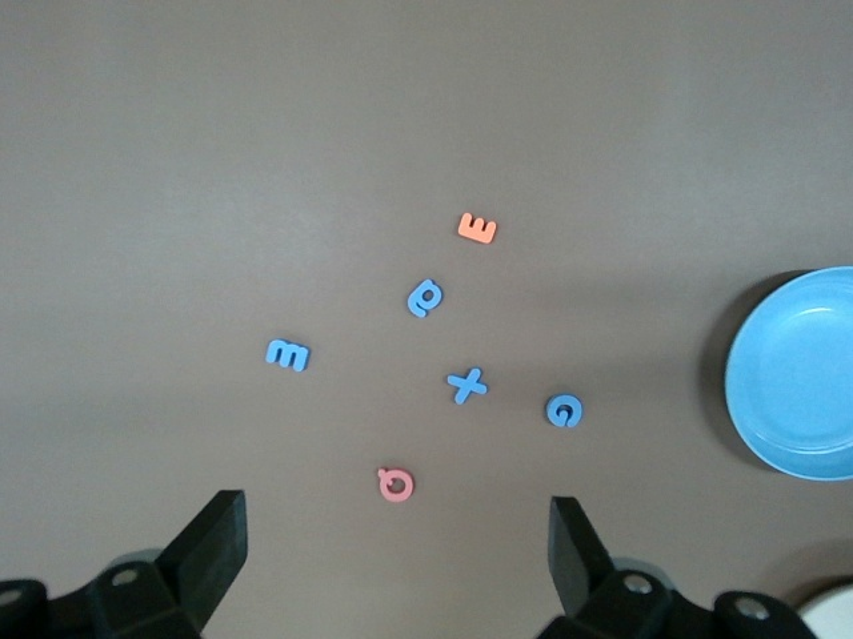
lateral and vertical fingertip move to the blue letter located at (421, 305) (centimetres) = right by 0, up by 5
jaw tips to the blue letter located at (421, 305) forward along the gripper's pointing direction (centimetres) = 32
